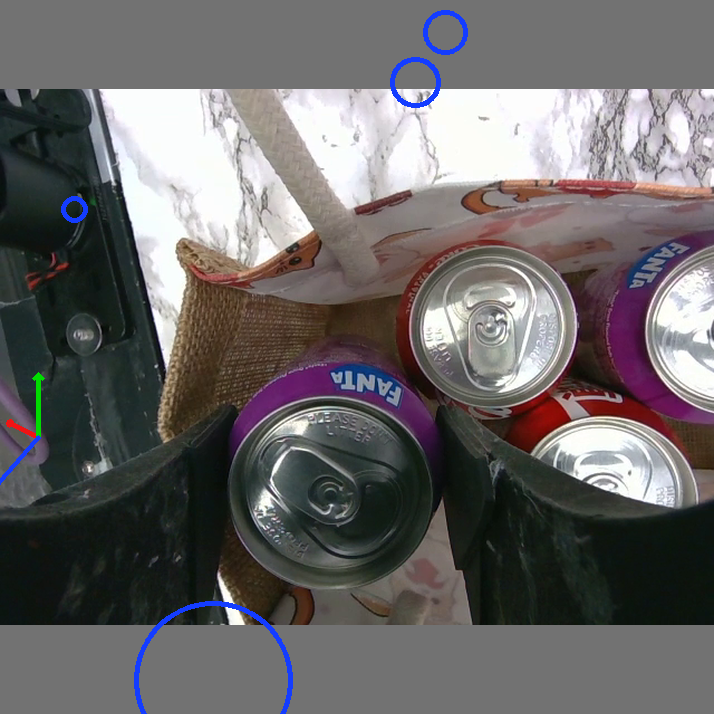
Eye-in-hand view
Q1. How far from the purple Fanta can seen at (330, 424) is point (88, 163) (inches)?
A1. 12.0 inches

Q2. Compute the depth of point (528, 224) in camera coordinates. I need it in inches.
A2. 5.7 inches

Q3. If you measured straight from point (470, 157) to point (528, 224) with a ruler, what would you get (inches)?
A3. 5.1 inches

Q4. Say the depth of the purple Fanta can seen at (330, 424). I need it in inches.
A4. 4.5 inches

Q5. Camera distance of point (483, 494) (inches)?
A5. 3.6 inches

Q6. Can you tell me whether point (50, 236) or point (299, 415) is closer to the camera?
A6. point (299, 415)

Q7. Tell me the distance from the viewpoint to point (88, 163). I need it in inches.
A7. 12.0 inches

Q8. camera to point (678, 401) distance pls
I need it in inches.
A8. 5.4 inches

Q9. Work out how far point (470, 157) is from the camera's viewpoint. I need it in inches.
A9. 9.9 inches

